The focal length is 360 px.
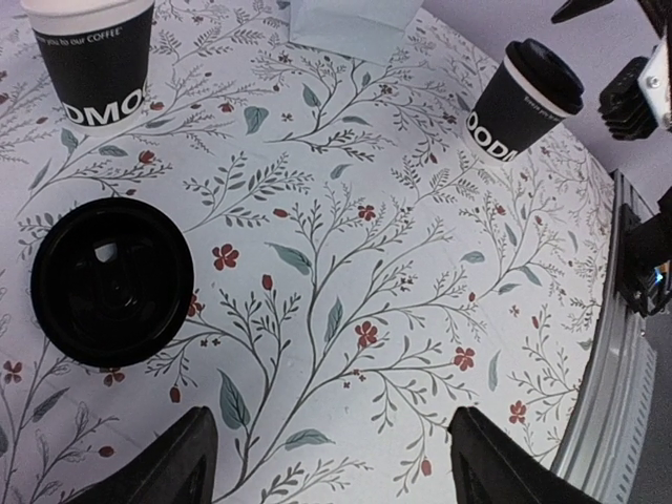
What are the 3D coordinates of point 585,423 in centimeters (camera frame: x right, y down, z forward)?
(21.7, 15.2, 22.9)

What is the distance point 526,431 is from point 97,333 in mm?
283

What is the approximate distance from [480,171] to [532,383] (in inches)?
7.95

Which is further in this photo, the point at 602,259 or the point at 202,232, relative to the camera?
the point at 602,259

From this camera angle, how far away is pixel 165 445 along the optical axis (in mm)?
68

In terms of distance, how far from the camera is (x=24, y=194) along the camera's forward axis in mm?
174

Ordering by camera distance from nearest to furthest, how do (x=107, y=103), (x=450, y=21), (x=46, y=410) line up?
(x=46, y=410), (x=107, y=103), (x=450, y=21)

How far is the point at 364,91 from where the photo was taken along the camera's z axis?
1.063 ft

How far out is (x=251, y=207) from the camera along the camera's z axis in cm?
22.6

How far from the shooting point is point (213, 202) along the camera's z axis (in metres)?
0.219

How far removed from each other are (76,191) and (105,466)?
0.544 ft

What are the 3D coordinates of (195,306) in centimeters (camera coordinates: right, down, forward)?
(-7.6, 3.3, 18.6)

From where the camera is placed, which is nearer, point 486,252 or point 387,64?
point 486,252

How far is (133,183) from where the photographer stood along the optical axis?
0.676 ft

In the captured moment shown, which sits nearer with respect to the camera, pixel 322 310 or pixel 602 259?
pixel 322 310

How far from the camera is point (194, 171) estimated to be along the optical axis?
225 millimetres

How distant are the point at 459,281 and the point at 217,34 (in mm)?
323

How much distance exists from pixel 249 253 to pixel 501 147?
10.03 inches

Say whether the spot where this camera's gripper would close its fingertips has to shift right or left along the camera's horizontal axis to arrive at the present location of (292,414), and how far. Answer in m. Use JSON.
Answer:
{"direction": "left", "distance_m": 0.022}

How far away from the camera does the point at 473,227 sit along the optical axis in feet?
0.931

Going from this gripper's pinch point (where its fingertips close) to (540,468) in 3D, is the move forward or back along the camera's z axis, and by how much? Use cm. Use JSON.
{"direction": "back", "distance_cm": 3.7}

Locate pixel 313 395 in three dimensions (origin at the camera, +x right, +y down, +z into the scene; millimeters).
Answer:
(-11, 81, 184)

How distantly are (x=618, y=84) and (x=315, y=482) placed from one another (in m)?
0.272

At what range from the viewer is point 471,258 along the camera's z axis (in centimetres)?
26.7

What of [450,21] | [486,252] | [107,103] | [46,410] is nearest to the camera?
[46,410]

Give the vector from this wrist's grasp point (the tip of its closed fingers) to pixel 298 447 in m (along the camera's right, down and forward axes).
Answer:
(-0.018, 0.054, 0.074)

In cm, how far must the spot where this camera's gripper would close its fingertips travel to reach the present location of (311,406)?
9.4
